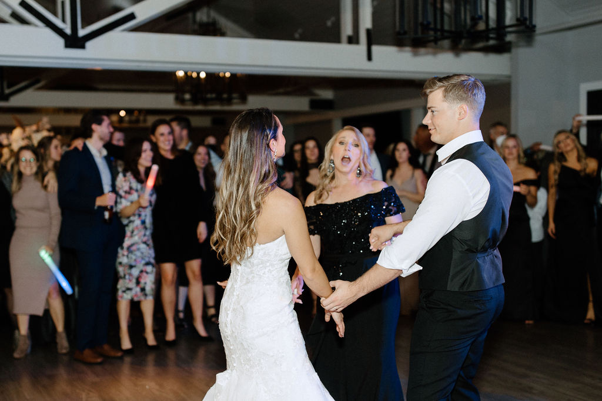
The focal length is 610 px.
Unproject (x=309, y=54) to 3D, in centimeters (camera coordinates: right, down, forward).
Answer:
(8, -138, 574)

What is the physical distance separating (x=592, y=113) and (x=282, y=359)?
5.31 metres

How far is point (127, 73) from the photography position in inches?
379

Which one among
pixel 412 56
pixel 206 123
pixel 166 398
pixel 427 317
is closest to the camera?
pixel 427 317

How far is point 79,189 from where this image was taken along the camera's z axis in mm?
4219

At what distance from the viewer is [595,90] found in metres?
6.20

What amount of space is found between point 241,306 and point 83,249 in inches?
94.7

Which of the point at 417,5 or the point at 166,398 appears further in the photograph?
the point at 417,5

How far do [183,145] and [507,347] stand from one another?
3.14 meters

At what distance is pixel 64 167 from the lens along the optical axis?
4.24 meters

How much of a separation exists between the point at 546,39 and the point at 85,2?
4705 millimetres

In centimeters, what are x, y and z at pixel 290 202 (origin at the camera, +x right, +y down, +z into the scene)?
(-3, 1, 206)

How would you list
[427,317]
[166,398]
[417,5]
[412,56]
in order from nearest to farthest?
[427,317] < [166,398] < [417,5] < [412,56]

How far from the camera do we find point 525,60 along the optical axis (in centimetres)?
668

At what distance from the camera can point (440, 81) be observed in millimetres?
2123

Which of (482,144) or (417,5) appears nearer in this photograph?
(482,144)

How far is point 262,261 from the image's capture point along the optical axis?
2146 mm

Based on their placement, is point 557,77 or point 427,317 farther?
point 557,77

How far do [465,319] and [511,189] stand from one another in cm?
49

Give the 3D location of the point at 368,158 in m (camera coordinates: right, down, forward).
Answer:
(0.37, -0.23, 3.28)

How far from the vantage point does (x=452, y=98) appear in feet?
6.91

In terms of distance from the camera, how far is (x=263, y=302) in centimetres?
214

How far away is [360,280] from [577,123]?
13.9 ft
